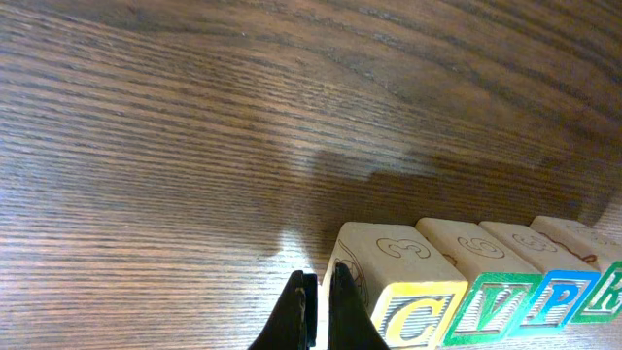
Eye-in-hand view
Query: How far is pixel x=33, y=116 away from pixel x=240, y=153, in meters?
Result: Approximately 0.047 meters
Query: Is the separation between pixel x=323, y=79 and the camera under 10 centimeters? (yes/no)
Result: Yes
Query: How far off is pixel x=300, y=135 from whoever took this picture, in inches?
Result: Approximately 3.6 inches
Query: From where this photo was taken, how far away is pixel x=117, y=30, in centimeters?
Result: Approximately 6.9 centimeters
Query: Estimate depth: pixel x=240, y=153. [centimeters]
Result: Approximately 8.8 centimeters
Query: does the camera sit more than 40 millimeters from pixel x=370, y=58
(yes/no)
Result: Yes
